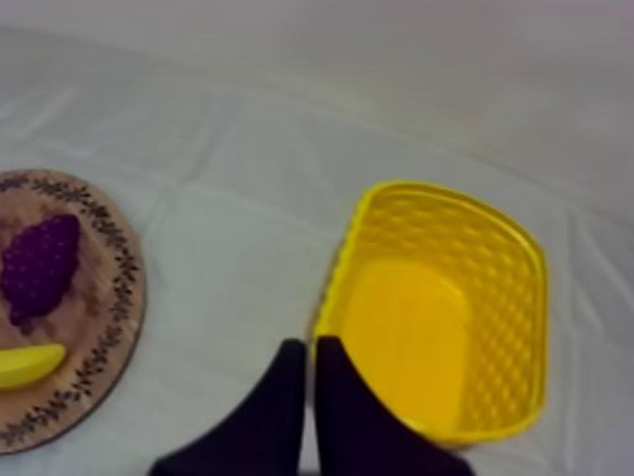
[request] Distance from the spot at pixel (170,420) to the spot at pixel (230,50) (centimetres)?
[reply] 45.5 cm
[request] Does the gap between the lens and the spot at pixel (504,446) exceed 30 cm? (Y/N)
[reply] Y
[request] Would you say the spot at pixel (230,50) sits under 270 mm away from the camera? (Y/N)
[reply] N
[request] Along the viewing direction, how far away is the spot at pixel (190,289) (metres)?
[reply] 0.443 m
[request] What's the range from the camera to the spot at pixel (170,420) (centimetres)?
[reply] 37.2 cm
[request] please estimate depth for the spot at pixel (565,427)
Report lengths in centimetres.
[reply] 42.1 cm
